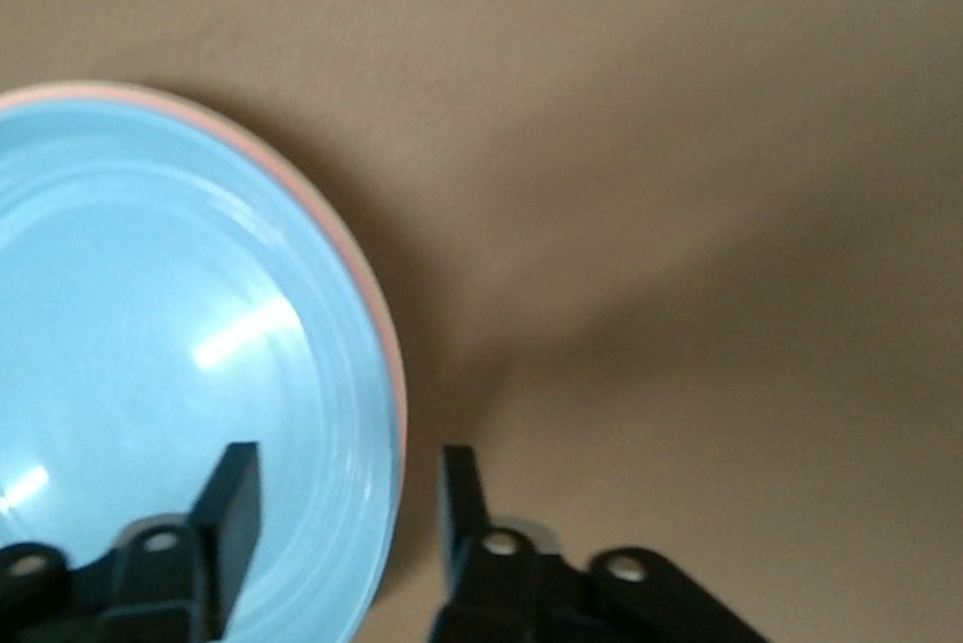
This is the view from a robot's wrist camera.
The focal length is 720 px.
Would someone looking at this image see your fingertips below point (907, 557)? no
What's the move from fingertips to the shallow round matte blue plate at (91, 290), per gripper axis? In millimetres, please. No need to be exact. 95 to the left, then 28 up, then 87 forward
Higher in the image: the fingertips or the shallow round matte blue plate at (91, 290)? the shallow round matte blue plate at (91, 290)
